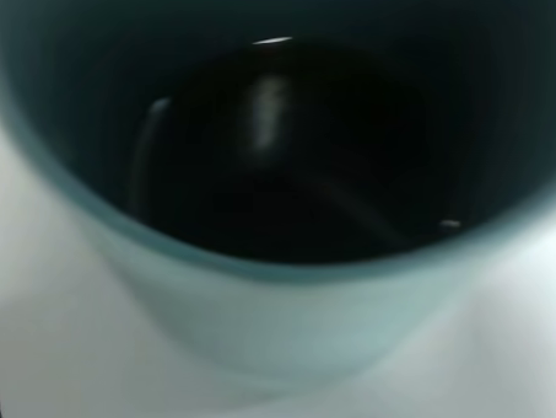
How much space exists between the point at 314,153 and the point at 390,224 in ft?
0.091

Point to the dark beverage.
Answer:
(292, 150)

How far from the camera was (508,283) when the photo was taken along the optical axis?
19.5cm

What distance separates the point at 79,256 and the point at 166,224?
23mm

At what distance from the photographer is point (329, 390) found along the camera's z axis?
182 millimetres

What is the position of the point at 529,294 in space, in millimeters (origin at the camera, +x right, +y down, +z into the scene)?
(66, 22, 194)

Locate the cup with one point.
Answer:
(269,317)

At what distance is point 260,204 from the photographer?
19.6 cm

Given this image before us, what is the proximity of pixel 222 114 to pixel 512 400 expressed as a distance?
0.342 ft

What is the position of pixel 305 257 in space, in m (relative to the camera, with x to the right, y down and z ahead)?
(0.007, 0.012, 0.190)

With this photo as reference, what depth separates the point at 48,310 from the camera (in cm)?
18.6

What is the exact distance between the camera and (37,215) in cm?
19.5

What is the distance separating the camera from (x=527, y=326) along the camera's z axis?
0.190m

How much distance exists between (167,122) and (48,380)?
0.072 meters

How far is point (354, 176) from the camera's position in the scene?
198 mm

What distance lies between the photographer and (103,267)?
0.624 ft
